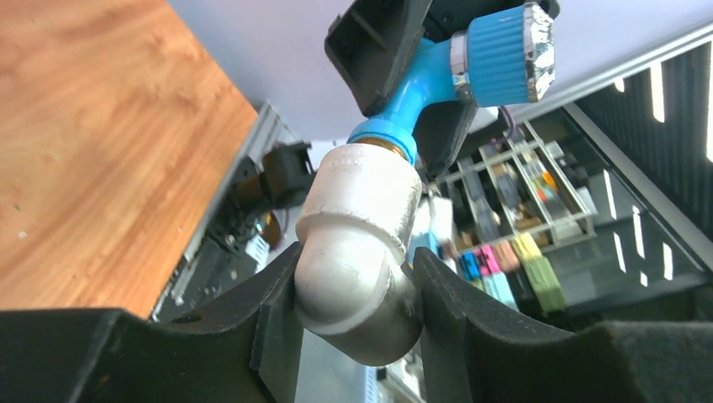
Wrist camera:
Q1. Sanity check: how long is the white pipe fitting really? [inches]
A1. I'd guess 3 inches.

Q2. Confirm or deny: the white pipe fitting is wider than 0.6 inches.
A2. yes

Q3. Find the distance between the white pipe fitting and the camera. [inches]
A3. Close to 4 inches.

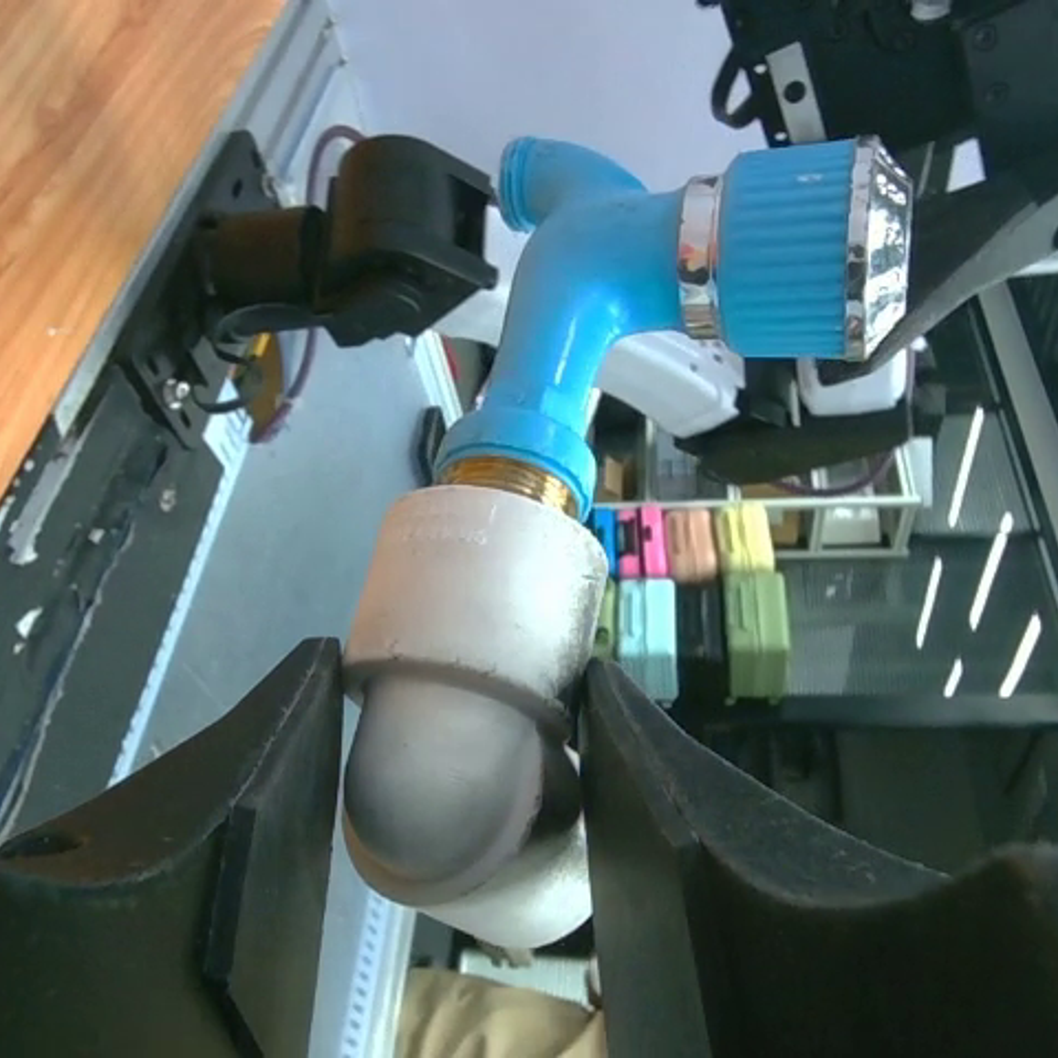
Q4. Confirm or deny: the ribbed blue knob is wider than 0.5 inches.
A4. yes

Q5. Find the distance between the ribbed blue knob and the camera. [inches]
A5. Close to 6 inches.

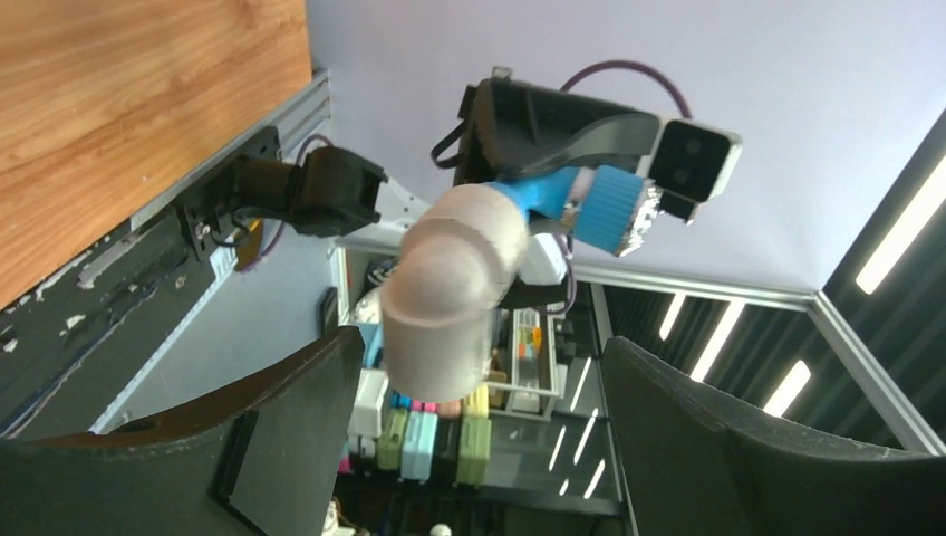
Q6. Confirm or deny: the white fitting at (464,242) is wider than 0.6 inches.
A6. yes

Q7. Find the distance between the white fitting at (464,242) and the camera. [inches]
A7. Close to 6 inches.

